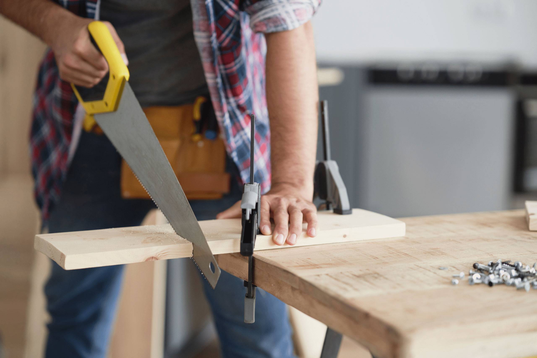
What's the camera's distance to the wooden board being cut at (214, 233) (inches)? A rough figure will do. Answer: From where the picture was taken, the wooden board being cut at (214, 233) is about 36 inches away.
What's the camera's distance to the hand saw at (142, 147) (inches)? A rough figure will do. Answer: From where the picture was taken, the hand saw at (142, 147) is about 38 inches away.
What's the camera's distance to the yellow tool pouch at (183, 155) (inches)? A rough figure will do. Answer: From where the picture was taken, the yellow tool pouch at (183, 155) is about 51 inches away.
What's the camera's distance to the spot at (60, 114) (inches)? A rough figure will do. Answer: From where the picture was taken, the spot at (60, 114) is about 50 inches away.
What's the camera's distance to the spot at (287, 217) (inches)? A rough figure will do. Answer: From where the picture was taken, the spot at (287, 217) is about 37 inches away.
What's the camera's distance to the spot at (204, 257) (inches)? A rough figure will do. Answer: From where the picture was taken, the spot at (204, 257) is about 35 inches away.
